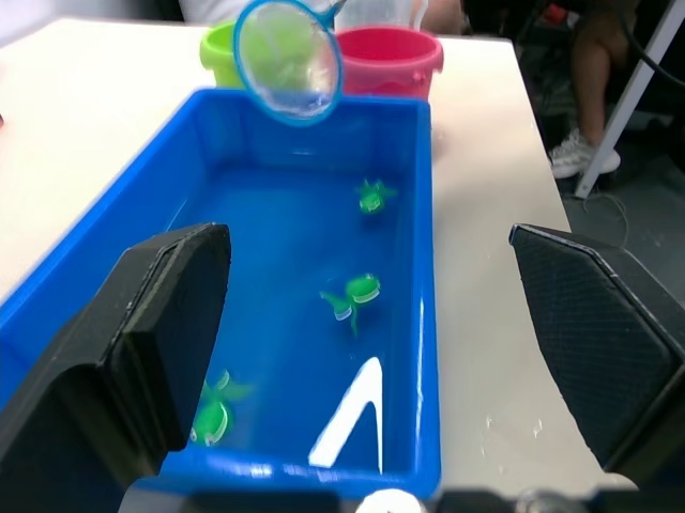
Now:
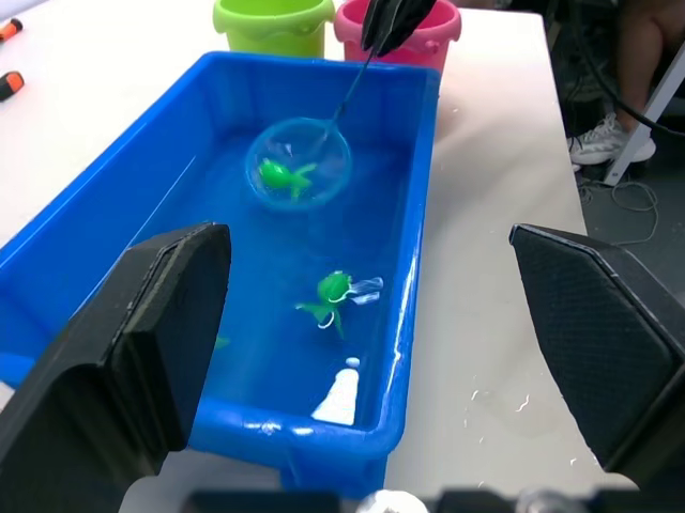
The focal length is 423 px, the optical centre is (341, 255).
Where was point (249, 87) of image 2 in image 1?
[241, 122]
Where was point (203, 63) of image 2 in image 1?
[195, 100]
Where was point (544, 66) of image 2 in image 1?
[519, 90]
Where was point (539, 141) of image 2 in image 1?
[523, 163]
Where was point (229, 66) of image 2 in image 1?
[219, 102]
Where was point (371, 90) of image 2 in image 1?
[363, 122]
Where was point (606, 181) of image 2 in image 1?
[577, 193]
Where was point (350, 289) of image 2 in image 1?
moved
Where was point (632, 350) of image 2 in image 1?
on the gripper
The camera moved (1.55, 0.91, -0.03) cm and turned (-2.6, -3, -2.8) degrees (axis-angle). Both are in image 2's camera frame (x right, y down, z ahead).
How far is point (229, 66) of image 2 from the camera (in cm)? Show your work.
Same point in image 1: (219, 102)
Lens distortion: small
With the camera's turn undone = (219, 102) rotated by (2.6, 3, 2.8) degrees = (249, 77)
Parallax in x = 249 - 229 = 20 px
Pixels from centre = 249 - 341 = -92 px
Depth = (focal length · move right - pixels from centre · move ahead) / parallax = (423 · 1.55 - (-92) · (-0.03)) / 20 = (655.65 - 2.76) / 20 = 652.89 / 20 = 32.6 cm
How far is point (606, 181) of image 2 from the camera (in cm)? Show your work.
Same point in image 1: (577, 193)
Lens distortion: small
With the camera's turn undone = (577, 193) rotated by (2.6, 3, 2.8) degrees = (612, 184)
Parallax in x = 612 - 606 = 6 px, too small to triangulate
Depth ≈ 131.2 cm
